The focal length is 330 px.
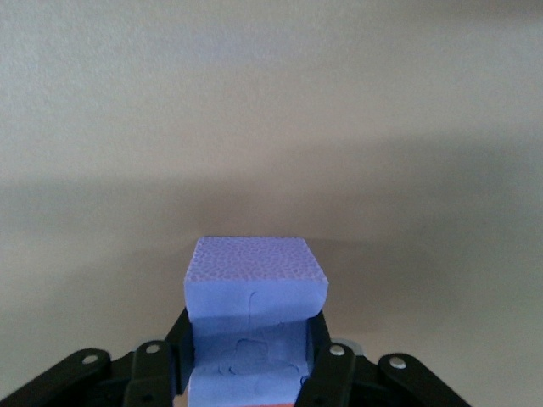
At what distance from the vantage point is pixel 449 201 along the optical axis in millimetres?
187

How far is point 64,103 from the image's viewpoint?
15.9 centimetres

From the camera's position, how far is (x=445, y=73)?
0.17m

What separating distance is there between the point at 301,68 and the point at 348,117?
34mm

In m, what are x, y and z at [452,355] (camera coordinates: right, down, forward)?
(0.116, 0.097, 0.212)

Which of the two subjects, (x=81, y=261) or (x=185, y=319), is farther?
(x=81, y=261)

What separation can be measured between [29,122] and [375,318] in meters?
0.22

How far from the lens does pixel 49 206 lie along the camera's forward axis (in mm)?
173

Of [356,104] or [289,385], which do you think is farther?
[356,104]

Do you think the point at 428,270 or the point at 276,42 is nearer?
the point at 276,42

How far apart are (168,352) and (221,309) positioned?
0.081 ft

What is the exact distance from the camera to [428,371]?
0.339ft

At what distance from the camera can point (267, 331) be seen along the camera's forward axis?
0.14 m

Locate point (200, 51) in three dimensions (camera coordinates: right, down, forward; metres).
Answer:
(-0.035, -0.075, 0.157)

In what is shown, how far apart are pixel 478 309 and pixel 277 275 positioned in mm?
152

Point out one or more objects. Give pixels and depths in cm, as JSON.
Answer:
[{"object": "purple block", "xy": [254, 318], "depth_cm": 13.2}]

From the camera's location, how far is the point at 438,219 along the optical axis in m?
0.19

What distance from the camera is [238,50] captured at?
0.16 m
